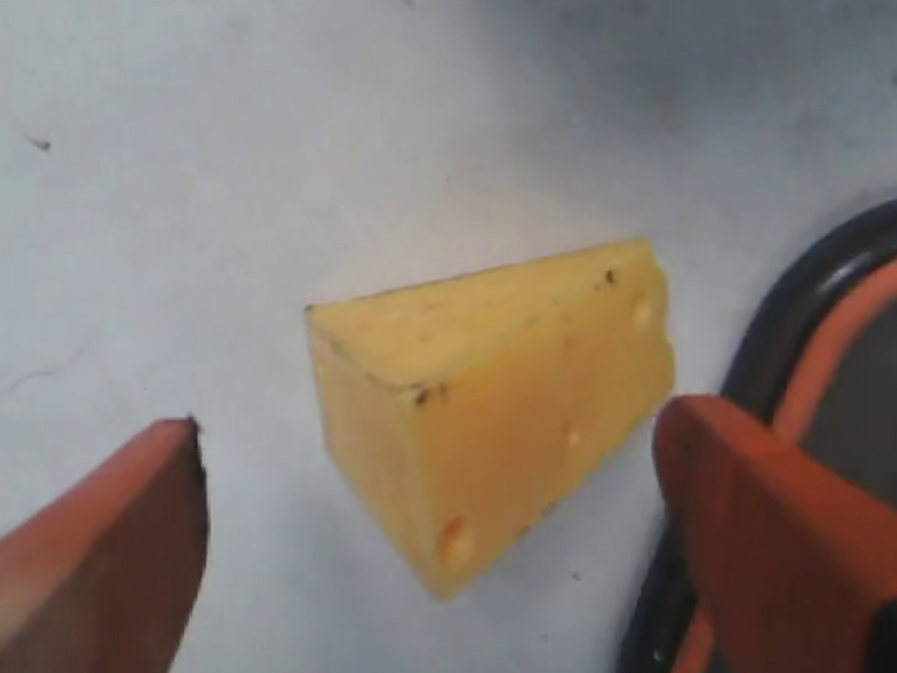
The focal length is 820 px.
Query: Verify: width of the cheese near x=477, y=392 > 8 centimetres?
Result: no
